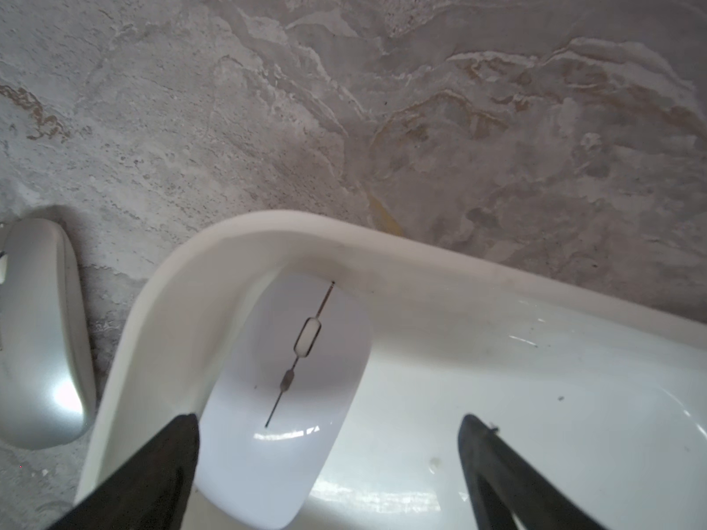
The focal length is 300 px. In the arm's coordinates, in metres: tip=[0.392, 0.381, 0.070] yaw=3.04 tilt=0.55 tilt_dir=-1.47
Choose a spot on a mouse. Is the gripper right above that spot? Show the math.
Mouse: at (287, 389)
Going straight down, the gripper lands at: (338, 397)
Error right in the image ≈ -0.020 m
Error up in the image ≈ 0.003 m
Image right, in the arm's axes = (cos(yaw), sin(yaw)) = (cos(3.04), sin(3.04)) = (-0.995, 0.101)
Image up, in the arm's axes = (-sin(yaw), cos(yaw)) = (-0.101, -0.995)
Move = error right × image right + error up × image up = -0.020 × (-0.995, 0.101) + 0.003 × (-0.101, -0.995) = (0.020, -0.005) m
New position = tip + move = (0.392, 0.381) + (0.020, -0.005) = (0.412, 0.376) m
Distance to move = √(0.020² + (-0.005)²) = 0.021 m
Lined up (within 0.02 m)? 0.021 ≥ 0.02, so no
